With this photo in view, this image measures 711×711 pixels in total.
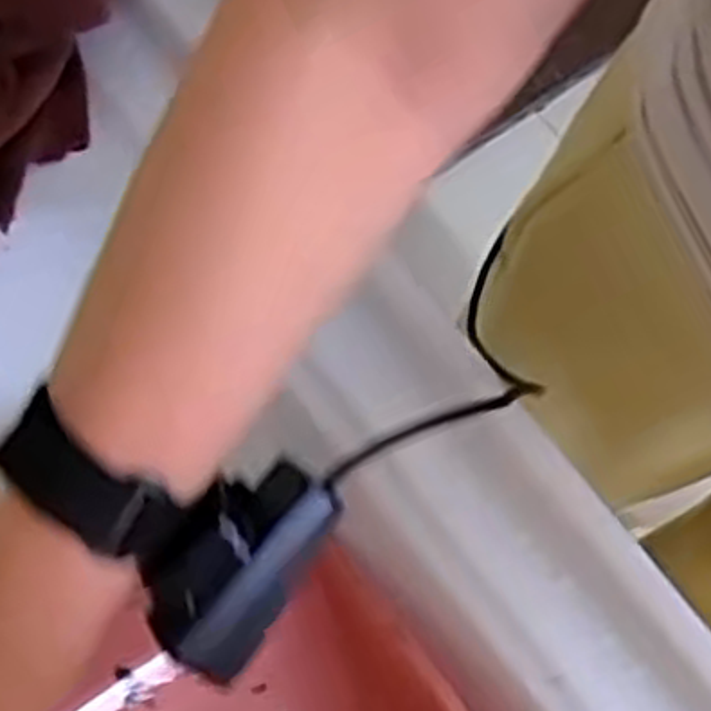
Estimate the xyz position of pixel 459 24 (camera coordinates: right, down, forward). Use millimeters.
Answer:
(27, -85, 304)

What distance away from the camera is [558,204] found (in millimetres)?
604

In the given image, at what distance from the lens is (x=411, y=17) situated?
0.30 metres

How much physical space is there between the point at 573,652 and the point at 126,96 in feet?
0.98

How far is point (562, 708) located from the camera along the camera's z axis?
1.516 ft

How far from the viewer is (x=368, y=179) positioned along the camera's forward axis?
1.062ft

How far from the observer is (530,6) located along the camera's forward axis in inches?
12.11

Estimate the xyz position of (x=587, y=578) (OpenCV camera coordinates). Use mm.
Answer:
(89, 85, 471)

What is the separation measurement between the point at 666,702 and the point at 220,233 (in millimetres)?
264

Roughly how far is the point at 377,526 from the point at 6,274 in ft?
0.65

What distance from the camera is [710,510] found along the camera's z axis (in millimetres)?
779

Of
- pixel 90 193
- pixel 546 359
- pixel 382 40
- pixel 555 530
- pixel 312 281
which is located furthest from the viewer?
pixel 546 359

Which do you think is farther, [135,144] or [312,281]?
[135,144]

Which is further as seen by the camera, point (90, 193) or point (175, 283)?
point (90, 193)

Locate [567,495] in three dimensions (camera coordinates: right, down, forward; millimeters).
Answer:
(82, 54, 476)

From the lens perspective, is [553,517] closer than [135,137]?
Yes

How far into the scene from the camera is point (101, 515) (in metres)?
0.34

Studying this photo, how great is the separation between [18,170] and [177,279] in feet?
0.74

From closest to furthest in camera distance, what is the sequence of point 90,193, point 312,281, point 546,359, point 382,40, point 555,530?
1. point 382,40
2. point 312,281
3. point 555,530
4. point 90,193
5. point 546,359

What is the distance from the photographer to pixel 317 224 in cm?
32.5

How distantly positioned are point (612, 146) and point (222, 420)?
284 mm

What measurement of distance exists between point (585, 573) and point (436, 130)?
21.7 centimetres

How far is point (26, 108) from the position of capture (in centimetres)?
50.4
